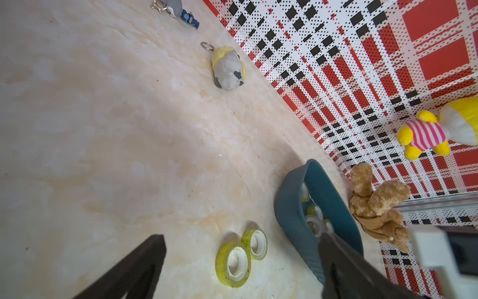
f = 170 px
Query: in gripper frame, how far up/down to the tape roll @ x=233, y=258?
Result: 14.7 centimeters down
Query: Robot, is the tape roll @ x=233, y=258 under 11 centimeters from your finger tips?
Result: no
